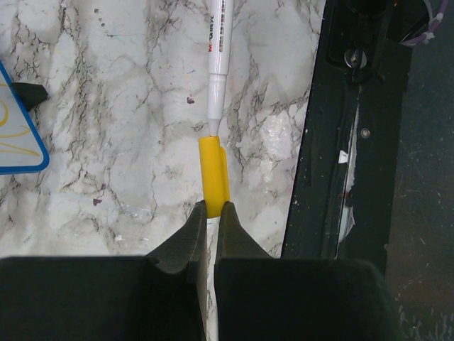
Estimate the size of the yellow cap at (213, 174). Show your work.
Actual span ≈ 4.1 cm
Opposite edges: (210, 136), (218, 216)
Span in the image = √((218 - 210)² + (216 - 136)²) = 80 px
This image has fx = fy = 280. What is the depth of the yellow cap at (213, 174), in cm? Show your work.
Distance from the camera = focal length × actual span / span in the image = 280 × 4.1 / 80 = 14.3 cm
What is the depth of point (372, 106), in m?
0.349
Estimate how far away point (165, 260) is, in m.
0.075
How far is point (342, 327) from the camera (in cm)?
3.0
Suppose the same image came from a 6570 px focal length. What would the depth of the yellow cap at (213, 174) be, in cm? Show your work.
Distance from the camera = focal length × actual span / span in the image = 6570 × 4.1 / 80 = 336.7 cm
